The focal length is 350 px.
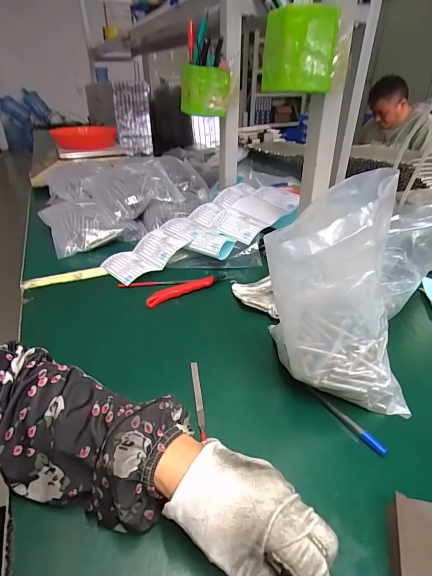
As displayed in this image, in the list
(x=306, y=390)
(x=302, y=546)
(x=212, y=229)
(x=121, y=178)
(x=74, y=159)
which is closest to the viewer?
(x=302, y=546)

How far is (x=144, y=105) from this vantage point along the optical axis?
1730 mm

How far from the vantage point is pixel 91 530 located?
26.4 centimetres

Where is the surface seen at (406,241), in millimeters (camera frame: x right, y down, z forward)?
(215, -53, 389)

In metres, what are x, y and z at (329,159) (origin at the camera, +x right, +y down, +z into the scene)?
(0.194, -0.222, 0.595)

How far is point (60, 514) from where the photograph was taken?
275 mm

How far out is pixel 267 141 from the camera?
6.063 feet

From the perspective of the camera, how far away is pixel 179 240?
2.082ft

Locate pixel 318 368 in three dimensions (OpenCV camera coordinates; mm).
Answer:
(105, 82, 353)

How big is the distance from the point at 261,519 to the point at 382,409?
210mm

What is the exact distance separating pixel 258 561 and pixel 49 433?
174mm

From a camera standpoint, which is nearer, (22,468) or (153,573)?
(153,573)

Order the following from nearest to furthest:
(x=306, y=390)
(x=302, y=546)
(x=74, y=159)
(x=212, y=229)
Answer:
(x=302, y=546) → (x=306, y=390) → (x=212, y=229) → (x=74, y=159)

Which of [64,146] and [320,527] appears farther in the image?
[64,146]

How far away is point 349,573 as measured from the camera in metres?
0.244

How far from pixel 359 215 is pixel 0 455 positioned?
338 millimetres

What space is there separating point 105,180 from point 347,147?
26.23 inches

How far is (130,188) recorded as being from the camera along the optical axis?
772 mm

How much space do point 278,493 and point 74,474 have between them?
6.12 inches

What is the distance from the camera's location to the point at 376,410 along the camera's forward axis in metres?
0.363

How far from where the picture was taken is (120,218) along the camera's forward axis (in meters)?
0.736

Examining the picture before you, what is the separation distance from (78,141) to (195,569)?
126.9 centimetres

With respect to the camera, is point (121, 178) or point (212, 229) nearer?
point (212, 229)
